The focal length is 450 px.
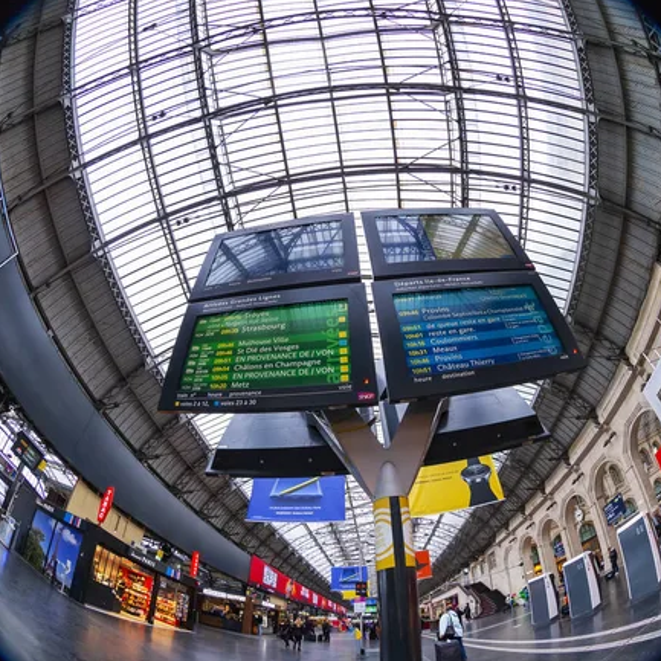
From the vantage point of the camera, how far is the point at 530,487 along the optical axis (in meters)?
25.8

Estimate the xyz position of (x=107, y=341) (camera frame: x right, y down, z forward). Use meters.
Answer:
(-9.23, 0.45, 18.64)

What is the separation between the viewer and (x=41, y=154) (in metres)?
14.2

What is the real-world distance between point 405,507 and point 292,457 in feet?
4.35

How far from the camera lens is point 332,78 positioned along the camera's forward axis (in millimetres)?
16445

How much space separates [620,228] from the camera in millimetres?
14413

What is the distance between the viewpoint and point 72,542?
12608mm

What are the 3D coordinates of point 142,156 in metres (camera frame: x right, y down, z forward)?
(-6.57, -6.08, 15.89)

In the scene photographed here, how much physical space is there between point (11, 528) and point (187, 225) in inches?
520

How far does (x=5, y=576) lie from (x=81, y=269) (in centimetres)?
1527

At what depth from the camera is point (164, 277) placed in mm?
18763

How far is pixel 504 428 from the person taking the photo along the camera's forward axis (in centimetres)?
455

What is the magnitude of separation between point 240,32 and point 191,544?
81.8 feet

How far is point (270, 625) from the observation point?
40.4 m

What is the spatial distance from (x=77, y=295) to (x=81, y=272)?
2.98 feet

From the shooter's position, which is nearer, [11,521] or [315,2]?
[11,521]

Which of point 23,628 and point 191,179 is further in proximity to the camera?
point 191,179

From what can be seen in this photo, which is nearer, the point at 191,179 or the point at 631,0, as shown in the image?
the point at 631,0

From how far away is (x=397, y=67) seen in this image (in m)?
16.2

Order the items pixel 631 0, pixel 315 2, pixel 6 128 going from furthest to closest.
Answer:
1. pixel 315 2
2. pixel 6 128
3. pixel 631 0

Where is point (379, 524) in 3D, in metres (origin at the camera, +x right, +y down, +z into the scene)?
(0.39, 1.56, 3.56)

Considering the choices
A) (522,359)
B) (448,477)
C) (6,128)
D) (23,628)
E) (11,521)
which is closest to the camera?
(23,628)

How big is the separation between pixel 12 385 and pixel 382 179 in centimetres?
1469
